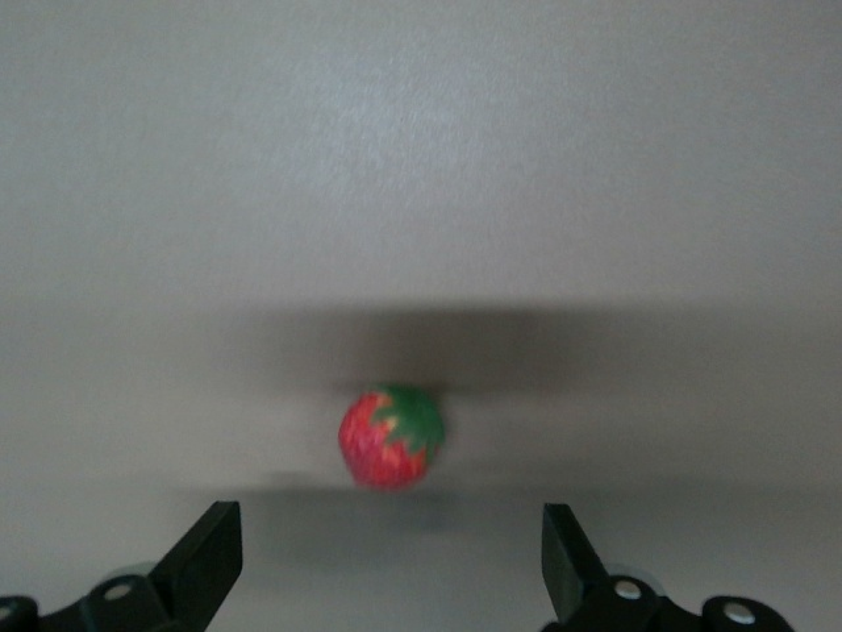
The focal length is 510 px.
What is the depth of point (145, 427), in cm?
17.6
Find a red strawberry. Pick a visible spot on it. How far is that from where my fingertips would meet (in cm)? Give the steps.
Where the fingertips would meet: at (393, 514), depth: about 16.4 cm
Red strawberry: at (392, 428), depth: about 15.0 cm
Forward = object depth - fingertip depth = 15.0 - 16.4 = -1.4 cm
Right of the fingertips: about 0.1 cm
Down from the fingertips: about -3.1 cm
Distance = sqrt(forward^2 + right^2 + down^2) = sqrt((-1.4)^2 + 0.1^2 + (-3.1)^2) = 3.4 cm
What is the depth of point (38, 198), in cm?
16.4
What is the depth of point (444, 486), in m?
0.177
